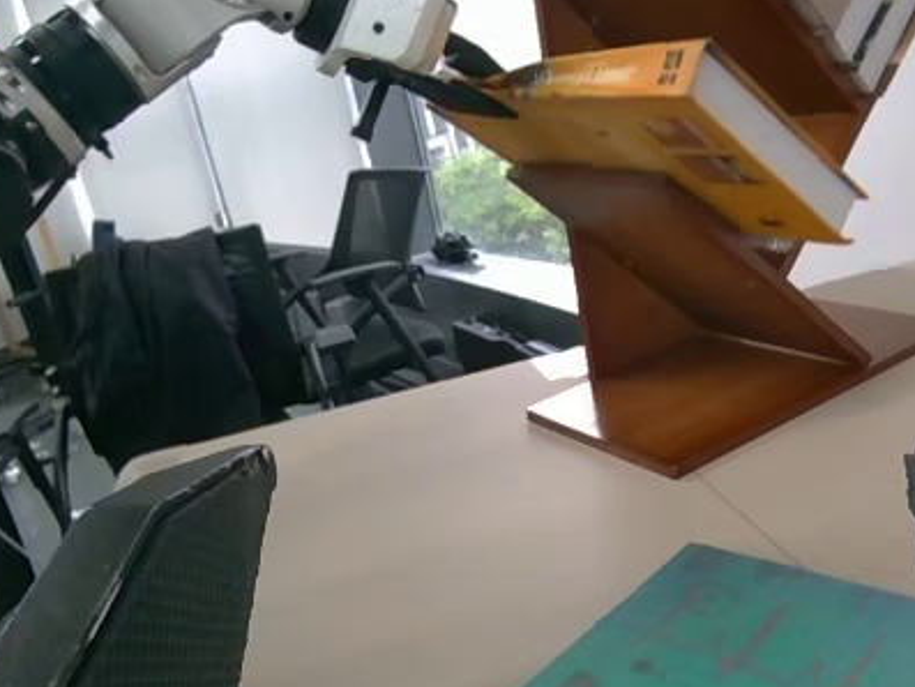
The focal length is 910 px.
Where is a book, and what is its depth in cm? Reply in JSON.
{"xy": [681, 107], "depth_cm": 42.7}
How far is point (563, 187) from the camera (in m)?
0.580
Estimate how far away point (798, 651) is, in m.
0.346
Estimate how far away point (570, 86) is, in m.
0.471
